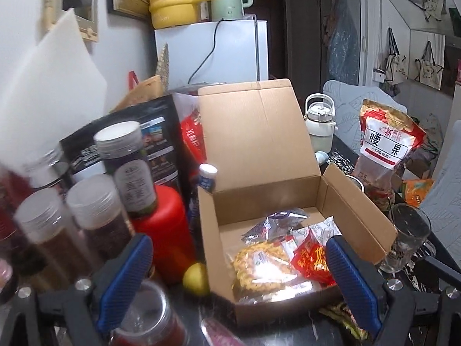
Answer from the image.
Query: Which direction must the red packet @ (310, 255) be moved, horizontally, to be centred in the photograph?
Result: left
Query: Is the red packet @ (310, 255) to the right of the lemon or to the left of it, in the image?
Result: right
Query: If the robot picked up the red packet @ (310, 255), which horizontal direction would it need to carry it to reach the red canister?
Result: left
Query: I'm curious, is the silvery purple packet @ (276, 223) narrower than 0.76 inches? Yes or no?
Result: no
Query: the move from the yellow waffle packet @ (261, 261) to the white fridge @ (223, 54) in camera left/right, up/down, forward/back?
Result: left 3.8 inches, up 25.8 inches, forward 25.1 inches
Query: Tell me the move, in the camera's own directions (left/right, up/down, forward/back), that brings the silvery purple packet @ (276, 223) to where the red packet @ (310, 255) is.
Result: right 1.7 inches, down 1.4 inches, back 3.5 inches
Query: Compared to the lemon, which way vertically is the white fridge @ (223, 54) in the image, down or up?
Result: up
